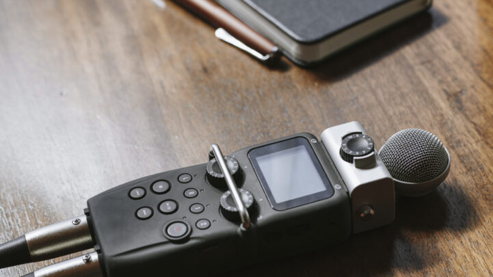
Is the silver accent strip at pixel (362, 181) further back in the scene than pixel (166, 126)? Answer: no
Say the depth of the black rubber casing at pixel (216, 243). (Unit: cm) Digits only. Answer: 53.1
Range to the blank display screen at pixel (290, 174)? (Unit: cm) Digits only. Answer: 55.9
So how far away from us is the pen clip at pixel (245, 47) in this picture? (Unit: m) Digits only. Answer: 0.685
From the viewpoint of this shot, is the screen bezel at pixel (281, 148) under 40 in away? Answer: yes
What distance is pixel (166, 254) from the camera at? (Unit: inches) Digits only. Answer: 20.6
